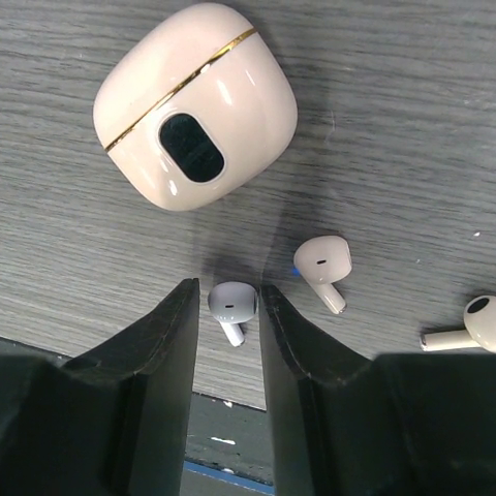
A gripper closing on the closed pink case needs an opening of about 51 mm.
The white earbud has a depth from the camera of 145 mm.
The distance of the closed pink case @ (194, 106) from the white earbud @ (234, 302) is about 73 mm.
